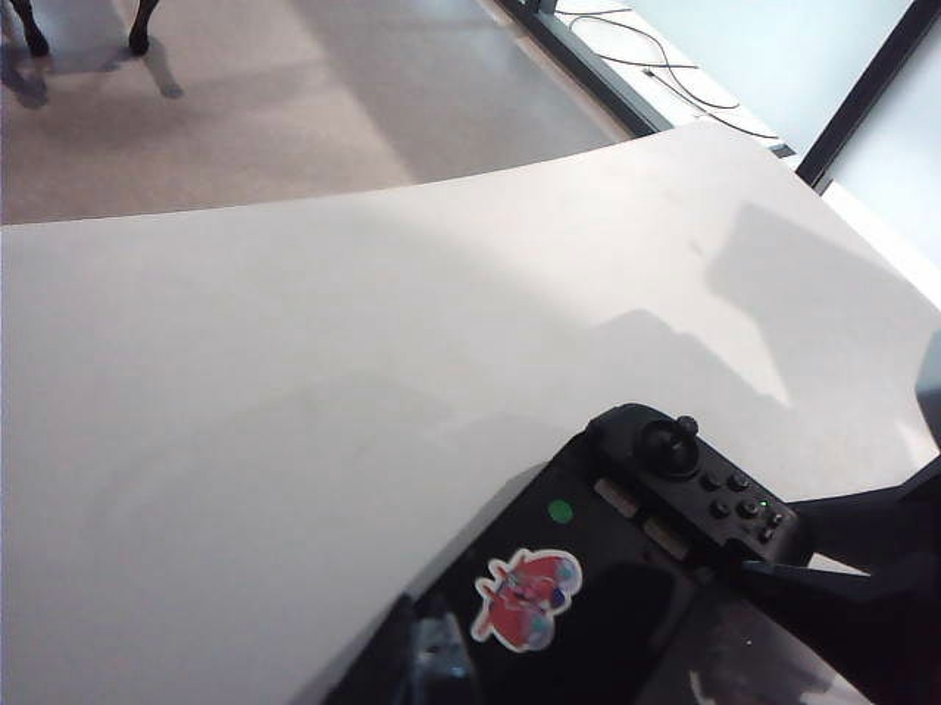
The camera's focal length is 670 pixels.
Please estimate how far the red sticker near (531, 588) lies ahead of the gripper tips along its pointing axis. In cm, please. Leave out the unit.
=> 12
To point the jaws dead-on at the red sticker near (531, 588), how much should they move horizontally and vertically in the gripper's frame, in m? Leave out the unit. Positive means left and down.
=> -0.03, 0.12
